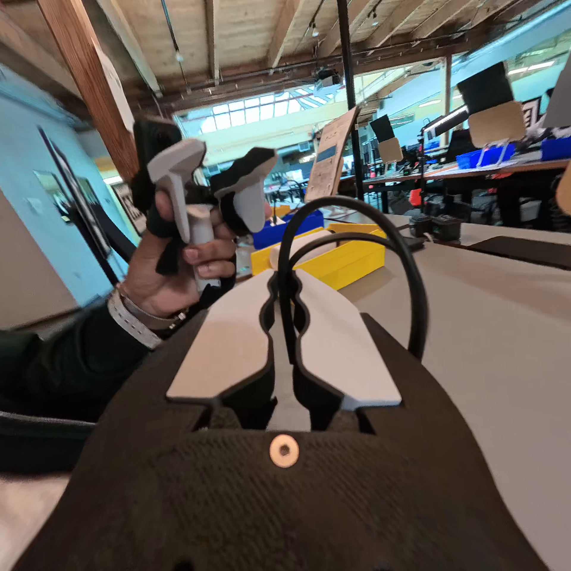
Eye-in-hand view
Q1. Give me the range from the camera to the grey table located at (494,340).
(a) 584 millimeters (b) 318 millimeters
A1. b

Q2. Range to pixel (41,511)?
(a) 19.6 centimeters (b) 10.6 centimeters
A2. a

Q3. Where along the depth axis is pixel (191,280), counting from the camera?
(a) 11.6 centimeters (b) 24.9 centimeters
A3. b

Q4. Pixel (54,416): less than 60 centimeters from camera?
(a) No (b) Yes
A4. b

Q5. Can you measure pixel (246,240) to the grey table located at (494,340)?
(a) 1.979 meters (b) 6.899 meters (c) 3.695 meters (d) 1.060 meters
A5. d

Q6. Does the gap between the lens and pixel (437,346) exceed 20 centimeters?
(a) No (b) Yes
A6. b

